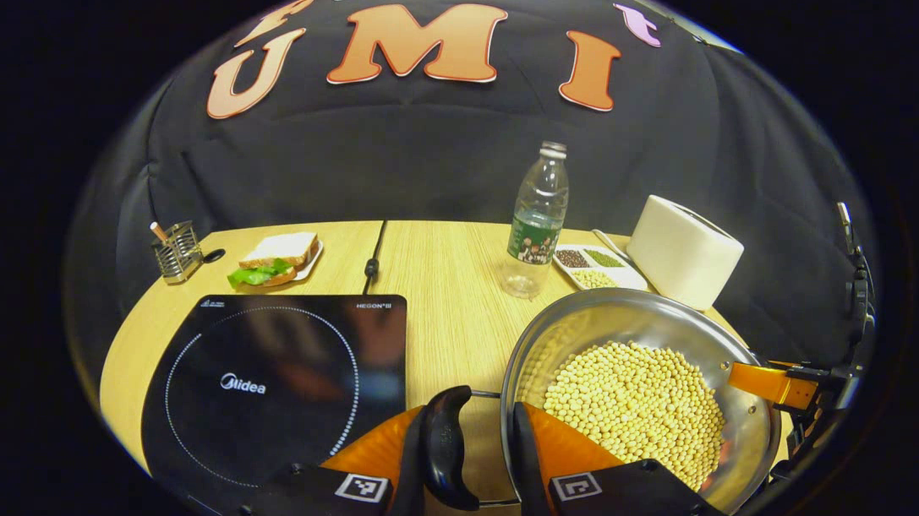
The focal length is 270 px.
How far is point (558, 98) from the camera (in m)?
0.434
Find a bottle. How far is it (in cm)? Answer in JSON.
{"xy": [544, 188], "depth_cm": 23.6}
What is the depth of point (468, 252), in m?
0.420
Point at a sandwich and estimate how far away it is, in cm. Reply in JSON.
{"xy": [284, 252], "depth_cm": 32.4}
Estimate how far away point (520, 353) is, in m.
0.140
